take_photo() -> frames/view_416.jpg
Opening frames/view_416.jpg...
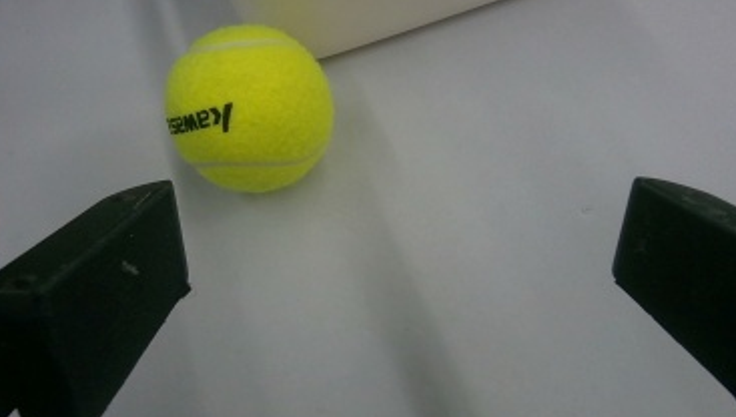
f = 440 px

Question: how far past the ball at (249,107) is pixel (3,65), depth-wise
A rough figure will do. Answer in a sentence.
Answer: The extra depth of pixel (3,65) over the ball at (249,107) is 8 centimeters.

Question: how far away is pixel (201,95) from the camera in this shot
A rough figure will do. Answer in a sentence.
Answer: The estimated depth of pixel (201,95) from the camera is 15 centimeters.

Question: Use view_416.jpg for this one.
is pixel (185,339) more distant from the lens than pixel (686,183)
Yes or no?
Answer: No

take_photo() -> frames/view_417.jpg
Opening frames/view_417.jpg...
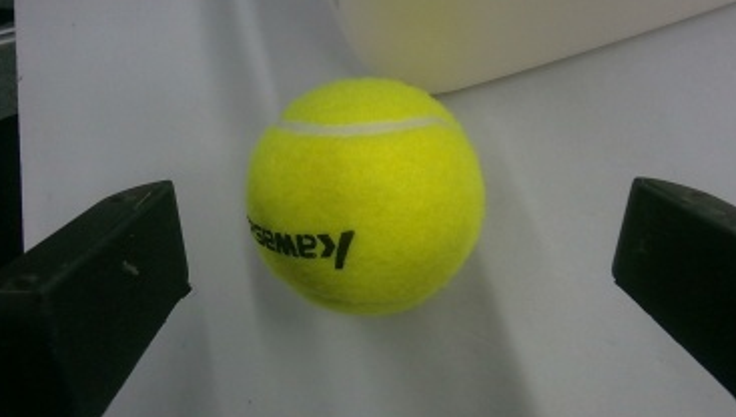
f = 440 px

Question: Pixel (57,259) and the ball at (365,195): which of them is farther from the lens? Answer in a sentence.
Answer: Seen from the camera, of pixel (57,259) and the ball at (365,195) the further one is the ball at (365,195).

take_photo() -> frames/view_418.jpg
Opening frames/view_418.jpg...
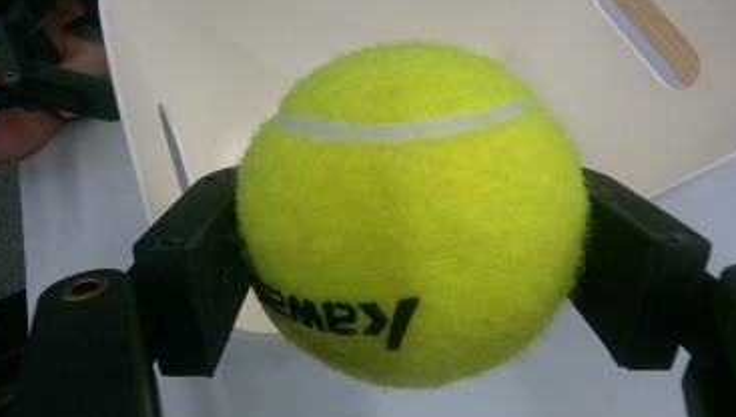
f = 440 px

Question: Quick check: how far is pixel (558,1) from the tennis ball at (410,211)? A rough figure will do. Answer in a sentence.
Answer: distance from pixel (558,1) to the tennis ball at (410,211) is roughly 28 centimeters

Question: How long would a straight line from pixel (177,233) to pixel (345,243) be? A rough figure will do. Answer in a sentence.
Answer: Measured point to point, pixel (177,233) and pixel (345,243) are 3 centimeters apart.

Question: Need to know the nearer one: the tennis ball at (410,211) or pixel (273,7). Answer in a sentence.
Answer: From the camera's viewpoint, the closer of the tennis ball at (410,211) and pixel (273,7) is the tennis ball at (410,211).

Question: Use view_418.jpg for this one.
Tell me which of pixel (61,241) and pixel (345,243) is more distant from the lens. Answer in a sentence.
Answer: Measured from the camera, the farther of pixel (61,241) and pixel (345,243) is pixel (61,241).

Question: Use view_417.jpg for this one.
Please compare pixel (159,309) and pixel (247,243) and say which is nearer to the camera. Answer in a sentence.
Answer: Of the two, pixel (159,309) and pixel (247,243), the one nearest the camera is pixel (159,309).

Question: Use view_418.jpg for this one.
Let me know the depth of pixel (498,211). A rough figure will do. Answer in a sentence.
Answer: Pixel (498,211) is at a depth of 7 centimeters.

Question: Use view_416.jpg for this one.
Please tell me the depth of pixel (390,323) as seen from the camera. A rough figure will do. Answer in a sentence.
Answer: Looking through the camera, pixel (390,323) is about 18 centimeters away.

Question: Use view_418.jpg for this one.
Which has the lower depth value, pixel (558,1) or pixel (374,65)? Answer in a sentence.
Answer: Looking at pixel (558,1) and pixel (374,65), what sits nearer the lens is pixel (374,65).

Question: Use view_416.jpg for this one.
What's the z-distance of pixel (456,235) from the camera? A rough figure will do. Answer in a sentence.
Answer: The z-distance from the camera to pixel (456,235) is 20 centimeters.

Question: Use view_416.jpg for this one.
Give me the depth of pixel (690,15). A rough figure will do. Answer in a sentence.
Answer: Looking through the camera, pixel (690,15) is about 27 centimeters away.

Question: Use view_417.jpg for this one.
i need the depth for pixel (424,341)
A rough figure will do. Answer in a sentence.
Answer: Measured from the camera, pixel (424,341) is 15 centimeters away.

